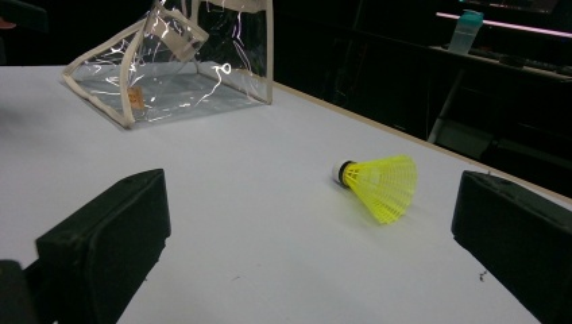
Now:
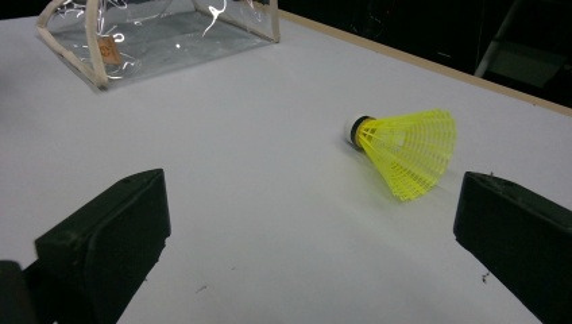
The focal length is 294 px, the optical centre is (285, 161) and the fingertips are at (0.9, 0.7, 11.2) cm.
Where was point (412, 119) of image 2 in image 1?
[384, 163]
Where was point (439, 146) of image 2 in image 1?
[405, 184]
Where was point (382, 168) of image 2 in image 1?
[364, 199]
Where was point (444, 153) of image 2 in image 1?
[409, 189]
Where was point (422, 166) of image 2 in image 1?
[394, 200]
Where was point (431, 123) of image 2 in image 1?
[398, 166]
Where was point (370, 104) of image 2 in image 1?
[348, 155]
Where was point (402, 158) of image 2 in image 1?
[379, 193]
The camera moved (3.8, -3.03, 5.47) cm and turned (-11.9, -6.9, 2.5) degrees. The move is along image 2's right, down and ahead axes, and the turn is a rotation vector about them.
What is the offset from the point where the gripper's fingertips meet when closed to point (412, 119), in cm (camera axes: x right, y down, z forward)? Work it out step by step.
Match in image 1: (384, 163)
Lens distortion: small
Without the rotation = (384, 163) rotated by (11.9, 6.9, -2.5) degrees = (427, 94)
Disparity in y = 94 - 119 = -25 px
Pixels from centre = 94 - 161 = -67 px
Depth = (focal length × move down - pixels from centre × move ahead) / disparity = (294 × (-3.03) - (-67) × 5.47) / (-25) = (-890.82 - (-366.49)) / (-25) = -524.33 / (-25) = 21.0 cm
Right of the camera = (x - centre x) × depth / focal length = (412 - 285) × 21.0 / 294 = 9.1 cm
Down from the camera = (y - centre y) × depth / focal length = (119 - 161) × 21.0 / 294 = -3.0 cm
Offset = (right, down, depth) - fingertips = (9.1, -3.0, 21.0) - (0.9, 0.7, 11.2) = (8.2, -3.7, 9.8) cm
If I closed now, would that point be between the fingertips? no
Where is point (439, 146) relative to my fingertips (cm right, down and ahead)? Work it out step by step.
Match in image 1: (405, 184)
Lens distortion: small
Without the rotation = (405, 184) rotated by (11.9, 6.9, -2.5) degrees = (449, 116)
Disparity in y = 116 - 146 = -30 px
Pixels from centre = 116 - 161 = -45 px
Depth = (focal length × move down - pixels from centre × move ahead) / disparity = (294 × (-3.03) - (-45) × 5.47) / (-30) = (-890.82 - (-246.15)) / (-30) = -644.67 / (-30) = 21.5 cm
Right of the camera = (x - centre x) × depth / focal length = (439 - 285) × 21.5 / 294 = 11.3 cm
Down from the camera = (y - centre y) × depth / focal length = (146 - 161) × 21.5 / 294 = -1.1 cm
Offset = (right, down, depth) - fingertips = (11.3, -1.1, 21.5) - (0.9, 0.7, 11.2) = (10.4, -1.8, 10.3) cm
If I closed now, would that point be between the fingertips? no
